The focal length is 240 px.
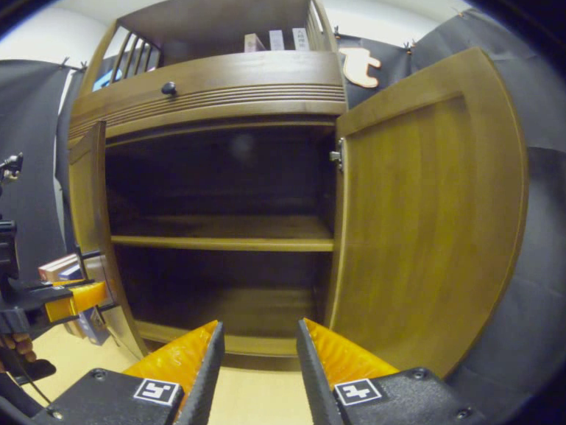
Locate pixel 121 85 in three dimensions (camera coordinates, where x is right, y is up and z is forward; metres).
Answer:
(-0.319, 0.312, 0.336)

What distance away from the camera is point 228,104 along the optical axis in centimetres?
32.7

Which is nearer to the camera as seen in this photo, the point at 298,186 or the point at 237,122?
the point at 237,122

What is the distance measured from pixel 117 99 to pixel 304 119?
36.9 centimetres

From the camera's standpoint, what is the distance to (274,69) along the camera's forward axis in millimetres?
325

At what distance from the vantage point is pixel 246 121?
0.339 meters

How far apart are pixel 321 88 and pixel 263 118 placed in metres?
0.108

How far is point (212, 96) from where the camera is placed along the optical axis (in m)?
0.329

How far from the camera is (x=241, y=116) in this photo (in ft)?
1.084

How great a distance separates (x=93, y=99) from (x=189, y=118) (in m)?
0.292

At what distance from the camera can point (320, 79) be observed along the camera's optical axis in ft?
1.061

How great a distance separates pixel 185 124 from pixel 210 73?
116 millimetres

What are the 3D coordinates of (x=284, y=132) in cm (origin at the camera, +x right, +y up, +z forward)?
(0.5, 16.4, 40.5)

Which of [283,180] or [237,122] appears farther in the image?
[283,180]

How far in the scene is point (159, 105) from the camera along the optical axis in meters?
0.330

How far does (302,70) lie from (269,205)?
15.41 inches

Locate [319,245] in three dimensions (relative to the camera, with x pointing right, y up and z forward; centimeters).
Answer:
(5.4, -5.5, 34.6)

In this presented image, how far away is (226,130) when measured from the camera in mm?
356

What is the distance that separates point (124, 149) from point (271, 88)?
0.322m

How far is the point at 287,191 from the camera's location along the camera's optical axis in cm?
61.8

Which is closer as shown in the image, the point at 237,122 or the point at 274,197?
the point at 237,122
